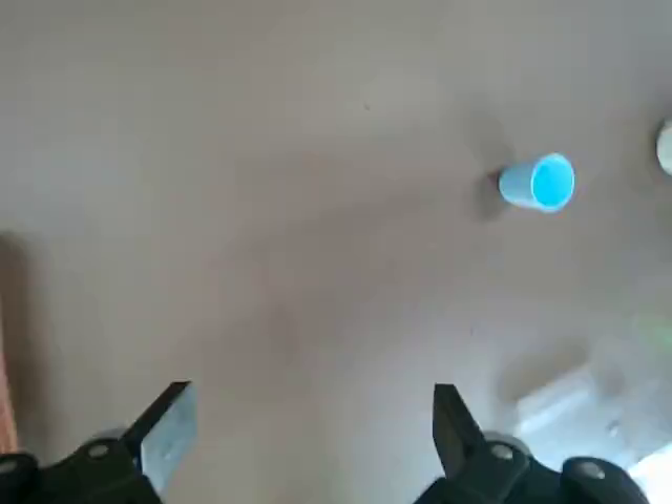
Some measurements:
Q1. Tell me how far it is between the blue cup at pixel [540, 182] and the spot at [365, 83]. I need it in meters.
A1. 0.300 m.

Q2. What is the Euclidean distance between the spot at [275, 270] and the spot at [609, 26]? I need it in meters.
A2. 0.674 m.

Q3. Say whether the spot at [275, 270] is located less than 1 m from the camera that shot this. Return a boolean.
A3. True

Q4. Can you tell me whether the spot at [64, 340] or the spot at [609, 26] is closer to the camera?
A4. The spot at [64, 340].

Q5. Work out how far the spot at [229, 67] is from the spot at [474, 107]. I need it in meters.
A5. 0.356 m.

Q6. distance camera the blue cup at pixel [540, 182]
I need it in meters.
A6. 0.611 m.

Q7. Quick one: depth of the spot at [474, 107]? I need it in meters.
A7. 0.608 m.

